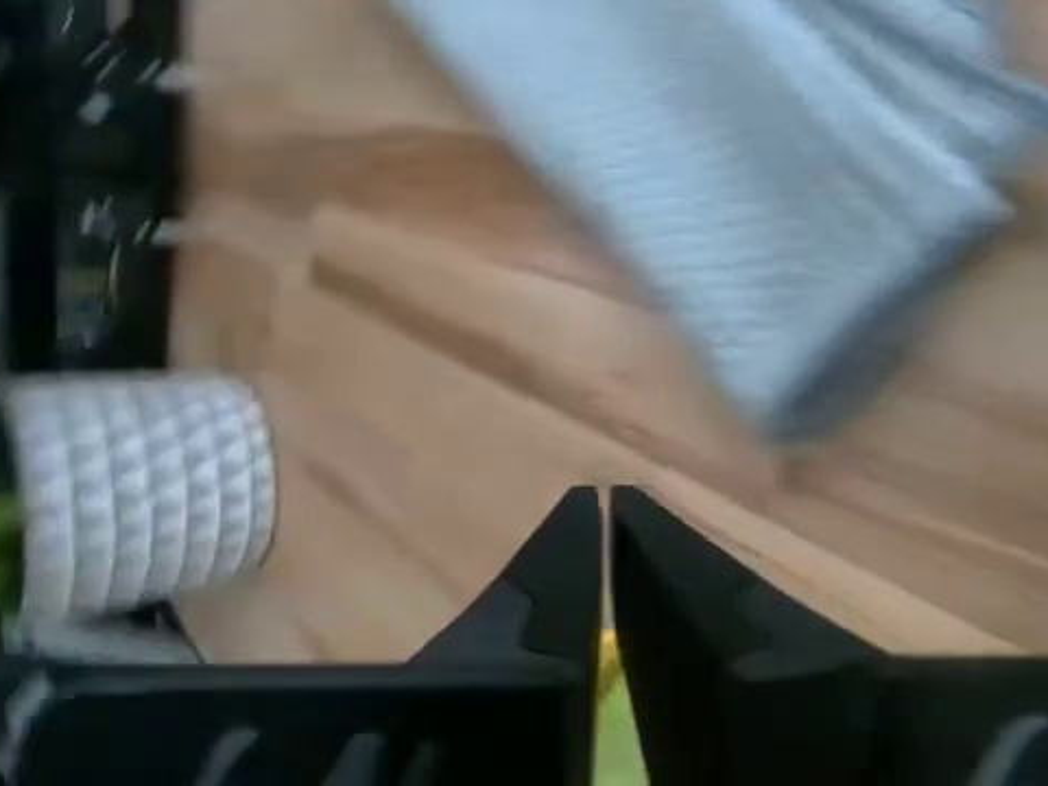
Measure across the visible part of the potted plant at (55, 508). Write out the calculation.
Actual size: about 12.4 cm
Edge pixels: (36, 378), (72, 620)
Size in the image = sqrt((72 - 36)^2 + (620 - 378)^2) = 245 px
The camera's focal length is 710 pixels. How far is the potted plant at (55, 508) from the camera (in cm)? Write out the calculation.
Depth = focal length * actual size / size in the image = 710 * 12.4 / 245 = 35.9 cm
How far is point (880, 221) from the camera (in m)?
0.167
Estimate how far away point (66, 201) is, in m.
0.501
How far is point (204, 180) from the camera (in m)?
0.457
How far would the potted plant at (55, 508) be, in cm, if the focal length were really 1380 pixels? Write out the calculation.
Depth = focal length * actual size / size in the image = 1380 * 12.4 / 245 = 69.8 cm
